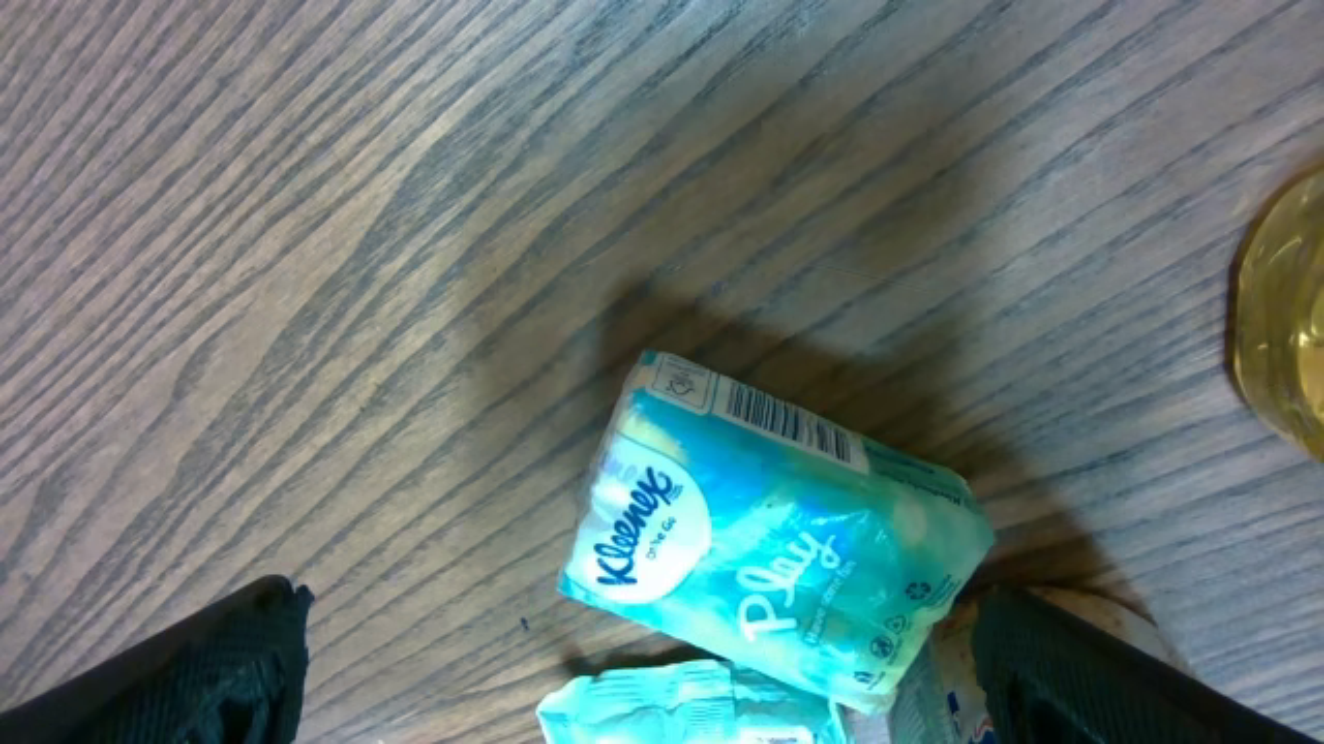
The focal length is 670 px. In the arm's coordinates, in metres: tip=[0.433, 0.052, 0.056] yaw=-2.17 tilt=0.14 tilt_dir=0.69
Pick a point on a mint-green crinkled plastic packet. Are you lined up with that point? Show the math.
Mint-green crinkled plastic packet: at (778, 540)
Spot straight below the gripper: (677, 503)
Gap right in the image ≈ 0.018 m
Gap up in the image ≈ -0.003 m
Image right, in the arm's axes = (cos(yaw), sin(yaw)) = (cos(-2.17), sin(-2.17)) = (-0.564, -0.826)
Image up, in the arm's axes = (-sin(yaw), cos(yaw)) = (0.826, -0.564)
Move = gap right × image right + gap up × image up = 0.018 × (-0.564, -0.826) + (-0.003) × (0.826, -0.564) = (-0.013, -0.013) m
Target = tip + move = (0.433, 0.052) + (-0.013, -0.013) = (0.420, 0.039) m
Length of the move = √((-0.013)² + (-0.013)²) = 0.018 m
Lined up (within 0.02 m)? 0.018 < 0.02, so yes
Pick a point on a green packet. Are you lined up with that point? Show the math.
Green packet: at (706, 701)
Spot straight below the gripper: (677, 503)
Gap right in the image ≈ 0.005 m
Gap up in the image ≈ -0.085 m
Image right, in the arm's axes = (cos(yaw), sin(yaw)) = (cos(-2.17), sin(-2.17)) = (-0.564, -0.826)
Image up, in the arm's axes = (-sin(yaw), cos(yaw)) = (0.826, -0.564)
Move = gap right × image right + gap up × image up = 0.005 × (-0.564, -0.826) + (-0.085) × (0.826, -0.564) = (-0.073, 0.044) m
Target = tip + move = (0.433, 0.052) + (-0.073, 0.044) = (0.360, 0.096) m
Length of the move = √((-0.073)² + 0.044²) = 0.085 m
Lined up (within 0.02 m)? 0.085 ≥ 0.02, so no
